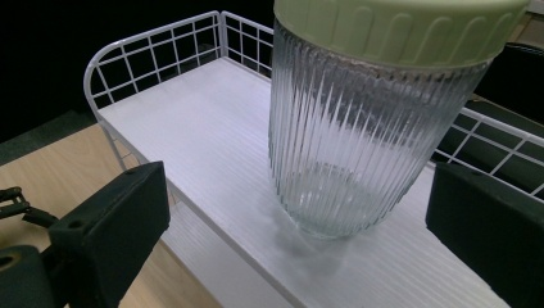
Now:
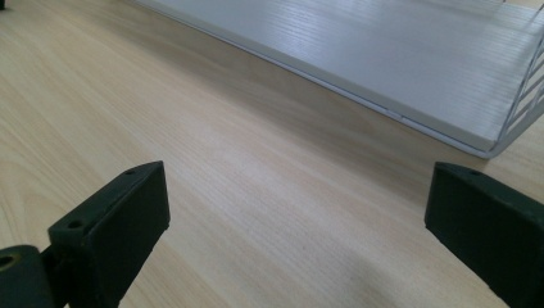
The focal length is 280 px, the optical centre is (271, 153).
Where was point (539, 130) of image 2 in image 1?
out of view
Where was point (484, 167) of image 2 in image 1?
out of view
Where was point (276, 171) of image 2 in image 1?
out of view
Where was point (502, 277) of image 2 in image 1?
on the gripper
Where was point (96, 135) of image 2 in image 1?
out of view
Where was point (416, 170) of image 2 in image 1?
out of view
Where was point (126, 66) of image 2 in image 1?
out of view
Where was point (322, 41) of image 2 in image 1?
out of view
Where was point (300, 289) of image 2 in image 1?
out of view
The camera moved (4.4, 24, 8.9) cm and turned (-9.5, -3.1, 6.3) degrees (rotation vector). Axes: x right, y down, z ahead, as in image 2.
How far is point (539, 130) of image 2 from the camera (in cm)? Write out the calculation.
In image 1: out of view, so can't triangulate
Depth by eye ≈ 17.3 cm
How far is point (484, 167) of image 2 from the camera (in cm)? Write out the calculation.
In image 1: out of view, so can't triangulate
Depth by eye ≈ 16.1 cm
